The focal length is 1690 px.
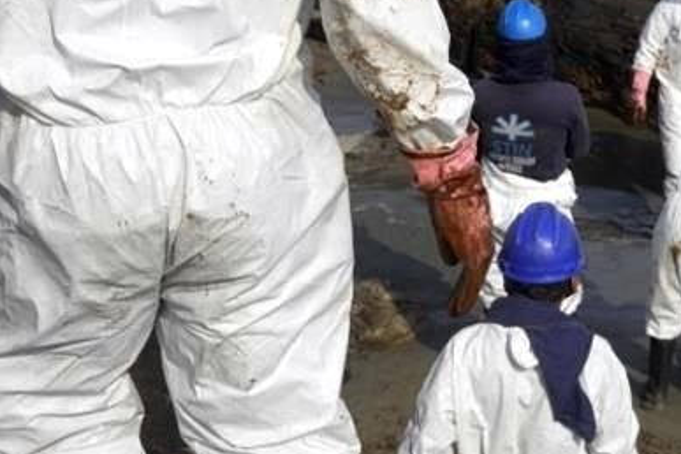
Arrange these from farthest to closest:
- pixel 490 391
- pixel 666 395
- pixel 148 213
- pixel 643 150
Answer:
pixel 643 150 → pixel 666 395 → pixel 490 391 → pixel 148 213

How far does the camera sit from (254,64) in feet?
9.98

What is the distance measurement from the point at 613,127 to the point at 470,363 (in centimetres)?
765

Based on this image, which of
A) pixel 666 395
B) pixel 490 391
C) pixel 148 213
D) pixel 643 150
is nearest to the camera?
pixel 148 213

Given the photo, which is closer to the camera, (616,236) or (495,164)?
(495,164)

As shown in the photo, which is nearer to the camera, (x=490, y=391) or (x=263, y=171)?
(x=263, y=171)

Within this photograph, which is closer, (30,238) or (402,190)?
(30,238)

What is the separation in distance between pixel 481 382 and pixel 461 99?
1.45 m

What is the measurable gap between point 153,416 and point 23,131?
3657 mm

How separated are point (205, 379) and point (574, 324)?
4.98 feet

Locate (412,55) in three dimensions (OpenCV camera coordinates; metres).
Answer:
(0.13, -0.31, 3.05)

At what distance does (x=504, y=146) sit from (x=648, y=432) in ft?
4.46

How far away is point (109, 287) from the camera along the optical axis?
119 inches

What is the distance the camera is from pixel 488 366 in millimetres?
4387

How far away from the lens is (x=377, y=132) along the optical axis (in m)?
11.0

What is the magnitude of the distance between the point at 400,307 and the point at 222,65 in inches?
208

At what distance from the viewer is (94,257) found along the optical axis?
297 centimetres

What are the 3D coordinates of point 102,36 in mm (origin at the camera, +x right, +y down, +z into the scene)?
(-411, -331, 2969)

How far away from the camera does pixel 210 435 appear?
3.18m

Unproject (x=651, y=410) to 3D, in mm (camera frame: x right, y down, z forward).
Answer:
(1334, 788, 7150)

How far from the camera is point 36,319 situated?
3.08m

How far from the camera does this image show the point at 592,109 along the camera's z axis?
39.8ft

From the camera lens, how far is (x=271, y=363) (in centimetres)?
313
